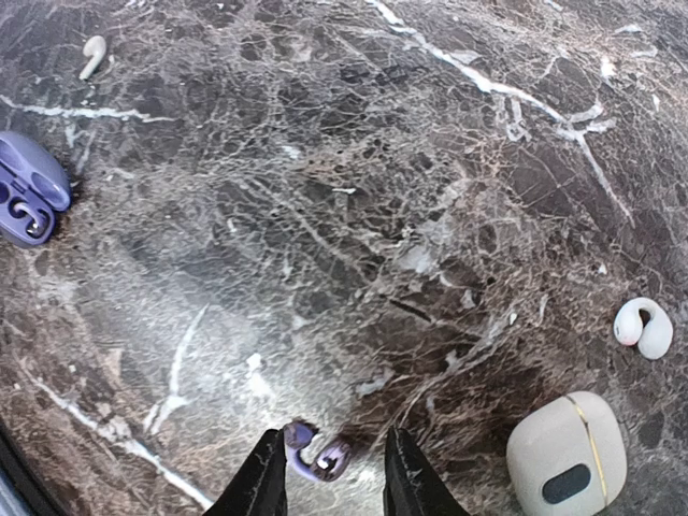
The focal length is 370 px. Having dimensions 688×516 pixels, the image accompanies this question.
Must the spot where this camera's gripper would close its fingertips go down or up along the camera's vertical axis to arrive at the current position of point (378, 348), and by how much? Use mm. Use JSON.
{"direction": "up", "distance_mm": 18}

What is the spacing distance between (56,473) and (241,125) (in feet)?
0.78

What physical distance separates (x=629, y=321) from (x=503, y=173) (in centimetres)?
7.8

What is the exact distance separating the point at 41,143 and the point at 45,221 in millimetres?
75

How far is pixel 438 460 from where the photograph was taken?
125 mm

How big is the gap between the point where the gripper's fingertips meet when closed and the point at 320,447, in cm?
4.7

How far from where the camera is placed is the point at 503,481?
119 millimetres

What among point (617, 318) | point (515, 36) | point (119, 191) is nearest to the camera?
point (617, 318)

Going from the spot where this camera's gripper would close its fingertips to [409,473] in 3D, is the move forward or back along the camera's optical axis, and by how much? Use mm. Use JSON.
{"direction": "back", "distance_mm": 24}

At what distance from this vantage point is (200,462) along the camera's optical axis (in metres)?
0.14

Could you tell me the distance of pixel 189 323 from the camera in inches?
5.94

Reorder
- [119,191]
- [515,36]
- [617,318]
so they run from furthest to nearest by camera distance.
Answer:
[119,191]
[515,36]
[617,318]

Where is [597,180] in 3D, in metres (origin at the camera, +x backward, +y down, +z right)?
(-0.125, -0.033, 0.111)

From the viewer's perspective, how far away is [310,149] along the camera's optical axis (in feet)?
0.49

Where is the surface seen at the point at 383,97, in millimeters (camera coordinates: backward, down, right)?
(-147, -69, 21)

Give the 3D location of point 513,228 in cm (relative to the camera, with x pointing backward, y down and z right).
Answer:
(-13.1, -1.2, 6.9)

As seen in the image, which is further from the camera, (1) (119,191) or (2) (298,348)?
(1) (119,191)

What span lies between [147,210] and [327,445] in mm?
134

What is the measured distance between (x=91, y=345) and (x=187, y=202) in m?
0.09

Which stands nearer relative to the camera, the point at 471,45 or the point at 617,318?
the point at 617,318

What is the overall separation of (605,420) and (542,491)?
3.3 cm

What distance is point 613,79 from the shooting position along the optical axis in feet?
0.42

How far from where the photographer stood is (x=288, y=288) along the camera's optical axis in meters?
0.14

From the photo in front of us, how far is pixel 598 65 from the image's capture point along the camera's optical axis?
0.424 feet

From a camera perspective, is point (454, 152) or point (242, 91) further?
point (242, 91)

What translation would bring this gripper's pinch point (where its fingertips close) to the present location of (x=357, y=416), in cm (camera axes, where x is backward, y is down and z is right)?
(-4.0, 0.9, 0.9)

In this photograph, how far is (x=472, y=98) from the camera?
0.14m
